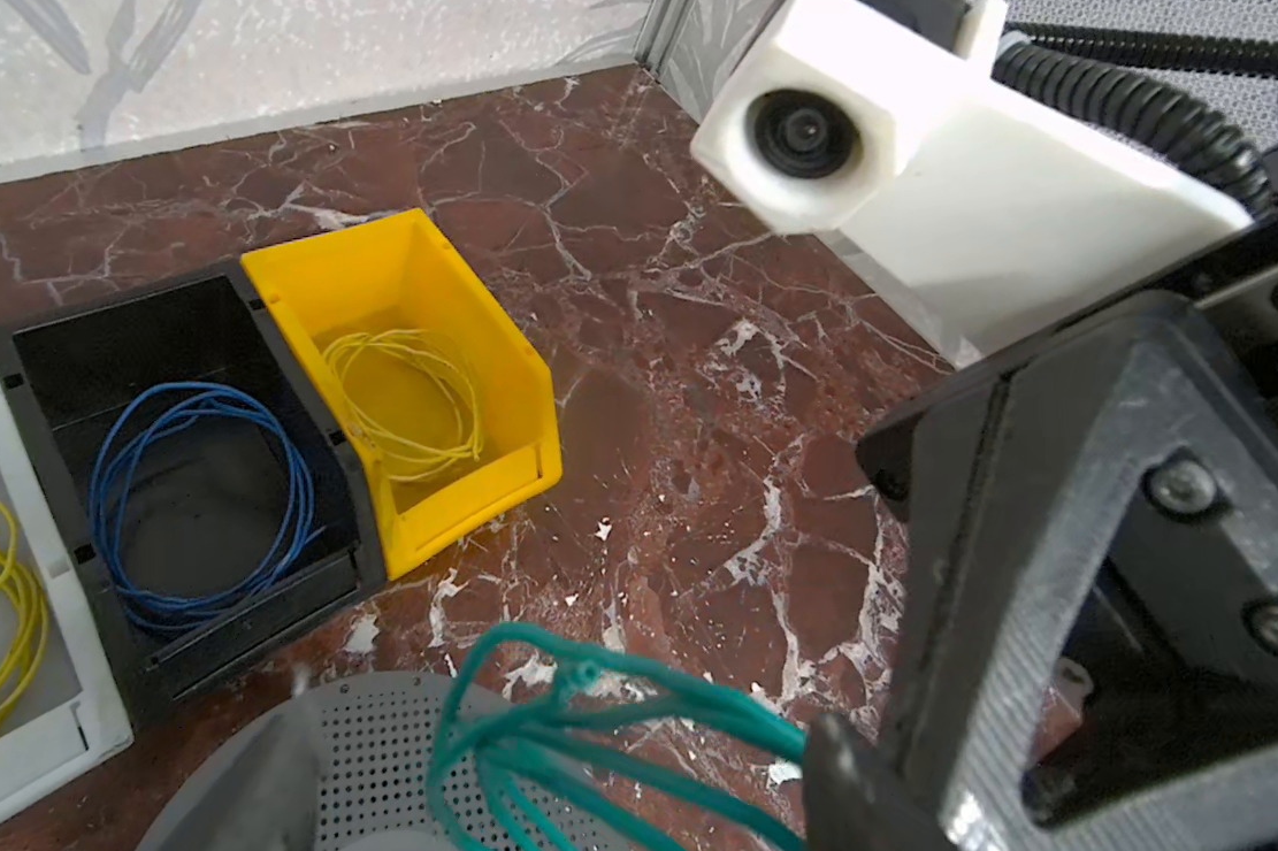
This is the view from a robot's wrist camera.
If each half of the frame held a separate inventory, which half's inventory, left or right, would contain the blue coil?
Left
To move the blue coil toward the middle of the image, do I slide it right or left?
Right
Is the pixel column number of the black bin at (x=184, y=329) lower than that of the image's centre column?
Yes
